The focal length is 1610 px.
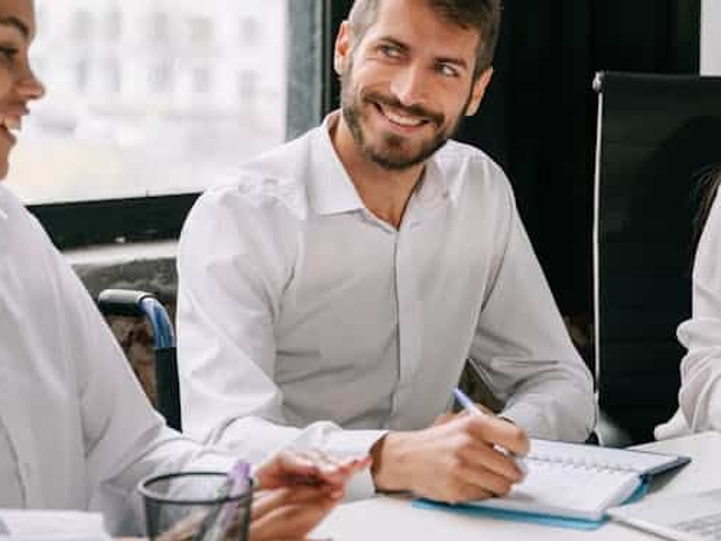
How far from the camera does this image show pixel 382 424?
228 cm

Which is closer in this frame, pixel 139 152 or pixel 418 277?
pixel 418 277

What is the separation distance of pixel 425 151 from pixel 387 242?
0.14 meters

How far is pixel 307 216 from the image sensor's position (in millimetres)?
2181

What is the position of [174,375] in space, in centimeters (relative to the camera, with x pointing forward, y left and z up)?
(202, 24, -13)

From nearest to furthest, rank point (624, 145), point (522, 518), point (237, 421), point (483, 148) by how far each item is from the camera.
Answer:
point (522, 518)
point (237, 421)
point (624, 145)
point (483, 148)

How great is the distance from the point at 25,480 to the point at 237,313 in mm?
583

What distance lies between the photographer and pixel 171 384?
202 centimetres

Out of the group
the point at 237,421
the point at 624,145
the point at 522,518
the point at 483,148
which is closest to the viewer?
the point at 522,518

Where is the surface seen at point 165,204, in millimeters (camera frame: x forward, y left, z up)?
(2748, 334, 112)

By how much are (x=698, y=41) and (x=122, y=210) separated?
1184 millimetres

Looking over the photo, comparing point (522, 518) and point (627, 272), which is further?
point (627, 272)

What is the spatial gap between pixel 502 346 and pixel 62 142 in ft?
2.63

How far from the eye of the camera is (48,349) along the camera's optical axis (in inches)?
63.0

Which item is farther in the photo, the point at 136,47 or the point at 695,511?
the point at 136,47

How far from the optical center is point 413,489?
1.62 metres

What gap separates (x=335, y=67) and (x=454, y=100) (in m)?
0.44

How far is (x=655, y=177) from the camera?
247cm

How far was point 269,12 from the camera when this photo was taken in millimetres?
2878

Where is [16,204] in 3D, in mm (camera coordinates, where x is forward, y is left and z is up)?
(1681, 361, 69)

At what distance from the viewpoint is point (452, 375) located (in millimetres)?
2316

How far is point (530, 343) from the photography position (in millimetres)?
2335

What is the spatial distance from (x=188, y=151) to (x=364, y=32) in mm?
620
